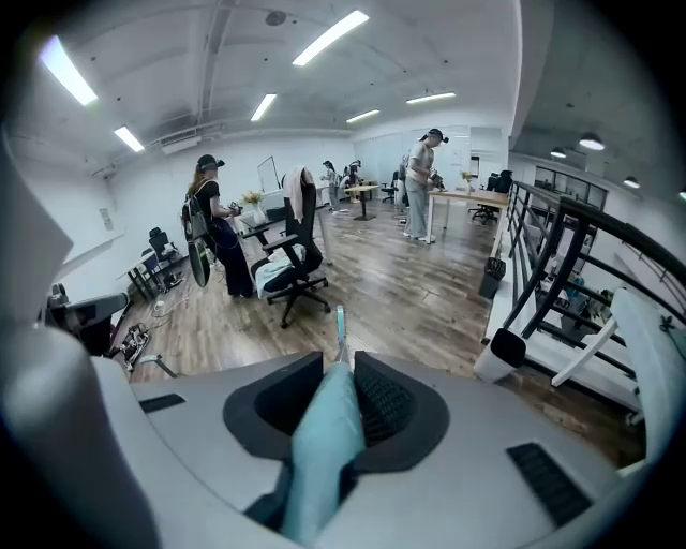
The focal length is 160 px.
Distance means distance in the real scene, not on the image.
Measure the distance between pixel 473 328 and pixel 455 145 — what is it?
4.993 meters

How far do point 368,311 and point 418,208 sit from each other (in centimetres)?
169.2

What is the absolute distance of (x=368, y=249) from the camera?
2.341 m

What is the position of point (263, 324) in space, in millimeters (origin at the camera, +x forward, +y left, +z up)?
(1370, 718, -472)

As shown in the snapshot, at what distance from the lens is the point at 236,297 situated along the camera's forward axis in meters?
1.771

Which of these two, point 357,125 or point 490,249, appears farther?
point 357,125

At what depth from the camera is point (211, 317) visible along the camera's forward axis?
1507 millimetres

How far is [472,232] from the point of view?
2.461 metres

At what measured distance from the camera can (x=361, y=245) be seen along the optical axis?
2.489 meters

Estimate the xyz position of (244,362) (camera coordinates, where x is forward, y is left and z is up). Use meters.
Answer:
(1.043, 0.739, -0.690)

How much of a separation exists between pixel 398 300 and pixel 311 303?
2.659ft

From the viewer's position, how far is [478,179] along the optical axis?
3.539 meters

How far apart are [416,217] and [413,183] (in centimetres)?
48.1

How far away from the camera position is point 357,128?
4.787 meters

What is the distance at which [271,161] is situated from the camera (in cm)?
282.5

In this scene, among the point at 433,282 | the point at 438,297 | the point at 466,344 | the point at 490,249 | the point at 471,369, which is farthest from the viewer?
the point at 490,249

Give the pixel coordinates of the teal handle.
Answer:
(328, 451)

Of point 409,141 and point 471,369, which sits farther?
point 409,141
